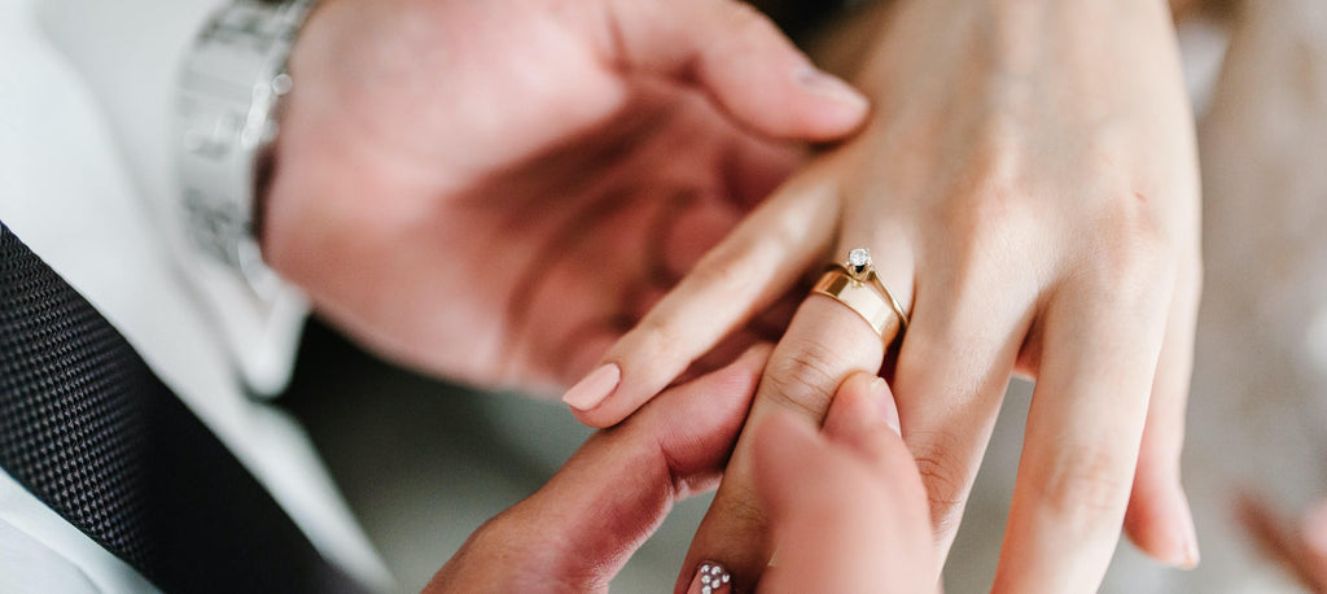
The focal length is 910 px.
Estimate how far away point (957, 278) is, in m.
0.166
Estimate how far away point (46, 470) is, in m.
0.120
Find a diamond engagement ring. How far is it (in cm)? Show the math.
Pixel: (865, 295)
Opposite edges: (833, 265), (902, 333)
Apparent size = sqrt((902 - 833)^2 + (333 - 265)^2) = 97 px
Physical size: about 1.8 cm
Depth = focal length * physical size / apparent size = 910 * 1.8 / 97 = 16.9 cm
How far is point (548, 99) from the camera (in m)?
0.213
